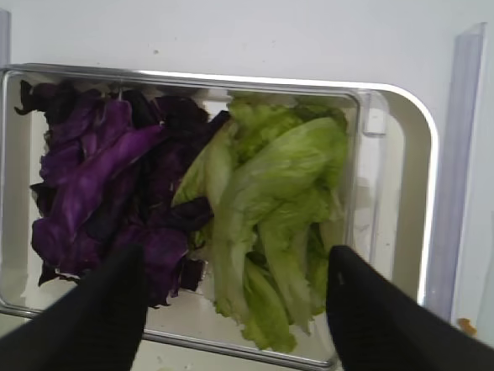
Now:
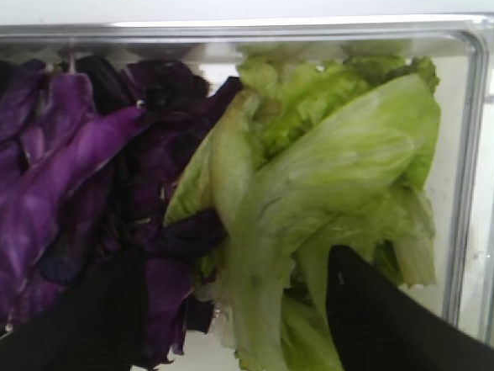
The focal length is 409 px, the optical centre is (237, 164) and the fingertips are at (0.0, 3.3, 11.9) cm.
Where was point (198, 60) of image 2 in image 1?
[202, 98]
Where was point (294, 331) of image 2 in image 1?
[253, 281]
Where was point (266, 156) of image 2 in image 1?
[239, 161]
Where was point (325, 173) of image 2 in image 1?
[272, 172]
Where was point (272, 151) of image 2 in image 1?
[243, 158]
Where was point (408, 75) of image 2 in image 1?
[325, 117]
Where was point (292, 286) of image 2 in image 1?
[253, 250]
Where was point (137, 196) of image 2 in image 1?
[154, 187]
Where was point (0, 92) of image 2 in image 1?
[71, 109]
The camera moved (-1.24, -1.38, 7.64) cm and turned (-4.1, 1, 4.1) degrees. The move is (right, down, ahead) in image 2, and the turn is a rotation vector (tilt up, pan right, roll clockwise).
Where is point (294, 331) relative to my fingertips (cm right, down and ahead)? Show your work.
In image 1: (253, 281)
Lens distortion: small
Without the rotation = (253, 281) rotated by (4.1, -1, -4.1) degrees = (253, 249)
Disparity in y = 249 - 331 = -82 px
Pixels from centre = 249 - 164 = 85 px
Depth = (focal length * move down - pixels from centre * move ahead) / disparity = (409 * (-1.38) - 85 * 7.64) / (-82) = (-564.42 - 649.4) / (-82) = -1213.82 / (-82) = 14.8 cm
Right of the camera = (x - centre x) * depth / focal length = (294 - 237) * 14.8 / 409 = 2.1 cm
Down from the camera = (y - centre y) * depth / focal length = (331 - 164) * 14.8 / 409 = 6.0 cm
From the fingertips = (right, down, depth) - fingertips = (2.1, 6.0, 14.8) - (0.0, 3.3, 11.9) = (2.1, 2.7, 2.9) cm
Between the fingers? no
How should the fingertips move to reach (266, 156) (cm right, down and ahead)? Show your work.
In image 1: (239, 161)
Lens distortion: small
Without the rotation = (239, 161) rotated by (4.1, -1, -4.1) degrees = (231, 132)
Disparity in x = 231 - 266 = -35 px
Pixels from centre = 231 - 237 = -6 px
Depth = (focal length * move right - pixels from centre * move ahead) / disparity = (409 * (-1.24) - (-6) * 7.64) / (-35) = (-507.16 - (-45.84)) / (-35) = -461.32 / (-35) = 13.2 cm
Right of the camera = (x - centre x) * depth / focal length = (266 - 237) * 13.2 / 409 = 0.9 cm
Down from the camera = (y - centre y) * depth / focal length = (156 - 164) * 13.2 / 409 = -0.3 cm
From the fingertips = (right, down, depth) - fingertips = (0.9, -0.3, 13.2) - (0.0, 3.3, 11.9) = (0.9, -3.6, 1.3) cm
Between the fingers? no
